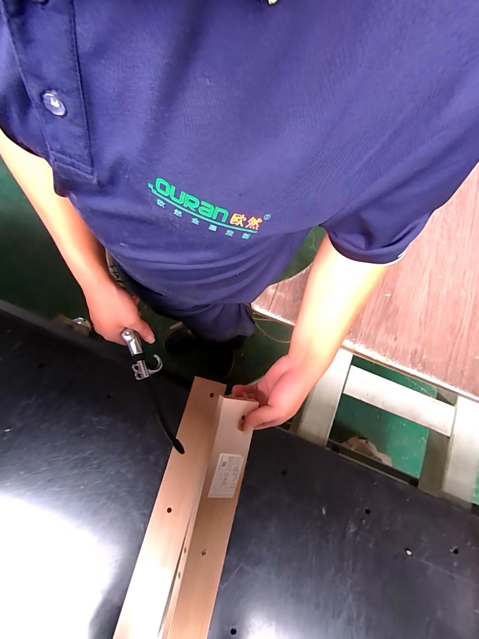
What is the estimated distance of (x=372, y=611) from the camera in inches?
15.46

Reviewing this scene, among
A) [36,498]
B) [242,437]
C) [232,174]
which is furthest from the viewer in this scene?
[36,498]

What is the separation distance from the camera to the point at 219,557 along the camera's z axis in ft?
1.176

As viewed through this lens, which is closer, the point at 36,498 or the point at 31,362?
the point at 36,498

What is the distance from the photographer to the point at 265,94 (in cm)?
12.9

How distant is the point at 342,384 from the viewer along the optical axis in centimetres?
51.0

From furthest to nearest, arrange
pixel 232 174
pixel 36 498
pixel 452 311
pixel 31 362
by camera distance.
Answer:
1. pixel 452 311
2. pixel 31 362
3. pixel 36 498
4. pixel 232 174

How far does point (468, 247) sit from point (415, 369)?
12.06 inches

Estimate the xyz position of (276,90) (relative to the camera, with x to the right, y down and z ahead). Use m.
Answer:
(0.019, -0.114, 0.129)

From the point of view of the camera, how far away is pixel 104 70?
0.135 meters

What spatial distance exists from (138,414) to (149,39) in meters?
0.478

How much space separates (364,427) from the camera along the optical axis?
1.168 metres

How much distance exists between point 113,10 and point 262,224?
130mm

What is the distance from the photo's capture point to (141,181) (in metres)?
0.181

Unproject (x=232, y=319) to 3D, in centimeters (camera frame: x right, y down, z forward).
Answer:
(-1.4, 0.0, 50.8)

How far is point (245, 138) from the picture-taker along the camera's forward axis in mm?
146

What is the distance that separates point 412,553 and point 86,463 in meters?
0.555

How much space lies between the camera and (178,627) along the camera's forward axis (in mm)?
336

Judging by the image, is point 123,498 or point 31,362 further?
point 31,362

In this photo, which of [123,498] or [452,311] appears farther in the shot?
[452,311]

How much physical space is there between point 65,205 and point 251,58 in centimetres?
31.5

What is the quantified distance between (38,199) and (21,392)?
32.9 centimetres

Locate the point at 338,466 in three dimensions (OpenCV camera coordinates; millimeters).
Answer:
(173, 258, 453)
